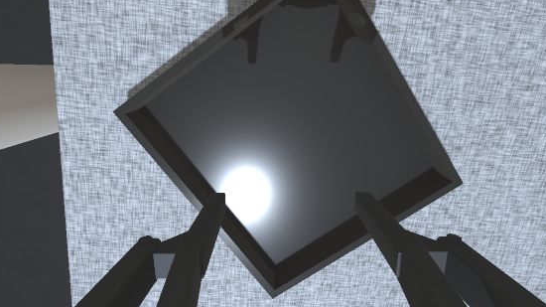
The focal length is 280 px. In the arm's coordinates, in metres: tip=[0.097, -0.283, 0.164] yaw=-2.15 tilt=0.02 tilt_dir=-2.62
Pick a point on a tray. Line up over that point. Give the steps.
Tray: at (293, 127)
Where the gripper would land: (277, 136)
Error right in the image ≈ 0.015 m
Error up in the image ≈ 0.008 m
Image right, in the arm's axes = (cos(yaw), sin(yaw)) = (cos(-2.15), sin(-2.15)) = (-0.547, -0.837)
Image up, in the arm's axes = (-sin(yaw), cos(yaw)) = (0.837, -0.547)
Move = error right × image right + error up × image up = 0.015 × (-0.547, -0.837) + 0.008 × (0.837, -0.547) = (-0.002, -0.017) m
Goal = tip + move = (0.097, -0.283) + (-0.002, -0.017) = (0.095, -0.300) m
Distance to move = √((-0.002)² + (-0.017)²) = 0.017 m
Lined up to begin with (within 0.02 m)? 0.017 < 0.02, so yes
